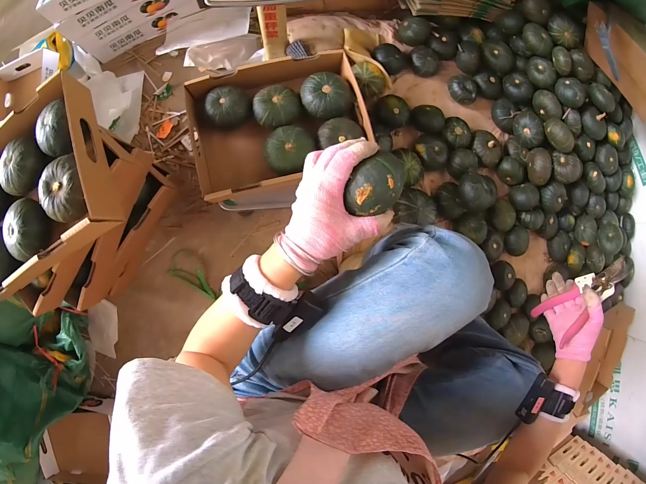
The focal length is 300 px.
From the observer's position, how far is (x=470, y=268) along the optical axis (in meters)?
0.30

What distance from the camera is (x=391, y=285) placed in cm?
32.4

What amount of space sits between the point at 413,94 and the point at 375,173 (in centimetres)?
57.8

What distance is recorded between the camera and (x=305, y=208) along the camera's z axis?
313mm

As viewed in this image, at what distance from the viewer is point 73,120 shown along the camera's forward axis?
26.7cm

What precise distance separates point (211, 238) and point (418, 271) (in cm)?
53.5

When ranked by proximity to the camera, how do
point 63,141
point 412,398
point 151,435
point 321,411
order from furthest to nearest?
1. point 412,398
2. point 63,141
3. point 321,411
4. point 151,435

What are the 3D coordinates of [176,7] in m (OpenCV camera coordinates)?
(-0.360, -0.652, 0.565)

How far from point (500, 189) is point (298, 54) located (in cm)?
65.6

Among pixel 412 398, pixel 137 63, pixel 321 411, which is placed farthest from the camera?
pixel 137 63

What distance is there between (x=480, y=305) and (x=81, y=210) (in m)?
0.51

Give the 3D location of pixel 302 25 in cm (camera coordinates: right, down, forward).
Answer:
(-2.6, -54.4, 62.1)

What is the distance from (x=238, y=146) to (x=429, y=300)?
1.589 feet

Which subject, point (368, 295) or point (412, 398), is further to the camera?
point (412, 398)

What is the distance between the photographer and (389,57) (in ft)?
2.15

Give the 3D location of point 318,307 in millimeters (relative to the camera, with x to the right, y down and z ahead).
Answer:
(-5, 77, 353)

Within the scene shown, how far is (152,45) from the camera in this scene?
0.63m

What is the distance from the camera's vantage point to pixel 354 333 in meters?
0.33

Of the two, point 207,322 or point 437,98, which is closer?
point 207,322

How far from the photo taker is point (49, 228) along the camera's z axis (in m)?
0.32

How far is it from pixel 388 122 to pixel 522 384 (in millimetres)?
615

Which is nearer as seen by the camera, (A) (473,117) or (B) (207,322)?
(B) (207,322)

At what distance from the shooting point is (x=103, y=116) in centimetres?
59.7
